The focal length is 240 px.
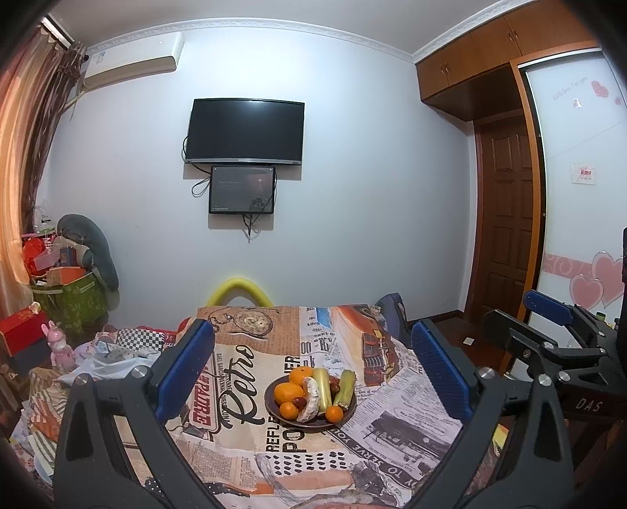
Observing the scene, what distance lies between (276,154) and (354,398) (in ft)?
4.405

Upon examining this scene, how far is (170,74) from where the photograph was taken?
1112 mm

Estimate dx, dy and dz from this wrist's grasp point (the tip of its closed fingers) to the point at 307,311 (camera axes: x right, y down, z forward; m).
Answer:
(-0.027, 0.183, 0.735)

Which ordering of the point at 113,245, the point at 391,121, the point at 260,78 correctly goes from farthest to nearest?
the point at 391,121
the point at 260,78
the point at 113,245

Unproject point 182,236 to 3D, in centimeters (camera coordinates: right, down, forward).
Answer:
(-82.8, -10.0, 134.9)

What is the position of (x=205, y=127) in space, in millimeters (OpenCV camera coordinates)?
(-665, -763, 1219)

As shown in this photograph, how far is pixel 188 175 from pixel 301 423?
1.443 meters

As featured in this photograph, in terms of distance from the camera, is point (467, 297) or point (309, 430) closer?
point (309, 430)

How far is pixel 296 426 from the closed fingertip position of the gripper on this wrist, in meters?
0.389

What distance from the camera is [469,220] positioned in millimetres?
2017

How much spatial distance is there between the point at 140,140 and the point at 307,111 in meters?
1.150

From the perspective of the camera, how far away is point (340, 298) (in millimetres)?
1726

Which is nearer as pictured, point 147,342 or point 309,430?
point 309,430

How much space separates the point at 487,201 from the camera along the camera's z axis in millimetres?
1791

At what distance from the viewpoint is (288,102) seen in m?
1.339

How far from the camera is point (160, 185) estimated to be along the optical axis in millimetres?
1257

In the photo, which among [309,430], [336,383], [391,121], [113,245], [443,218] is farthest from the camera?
[443,218]

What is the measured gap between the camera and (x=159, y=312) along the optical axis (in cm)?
135.7

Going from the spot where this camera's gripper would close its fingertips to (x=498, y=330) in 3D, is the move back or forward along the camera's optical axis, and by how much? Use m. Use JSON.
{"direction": "back", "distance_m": 0.018}

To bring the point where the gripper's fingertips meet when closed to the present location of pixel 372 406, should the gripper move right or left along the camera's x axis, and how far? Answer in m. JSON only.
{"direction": "right", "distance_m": 0.125}

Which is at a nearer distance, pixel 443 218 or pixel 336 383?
pixel 336 383

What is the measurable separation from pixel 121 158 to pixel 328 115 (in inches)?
57.76

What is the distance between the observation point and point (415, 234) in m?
1.840

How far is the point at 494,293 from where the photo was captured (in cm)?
173.8

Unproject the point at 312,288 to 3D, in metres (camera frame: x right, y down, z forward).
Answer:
(-0.013, 0.249, 1.652)

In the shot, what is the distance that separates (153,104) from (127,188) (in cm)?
60.1

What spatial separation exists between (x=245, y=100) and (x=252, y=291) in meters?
1.231
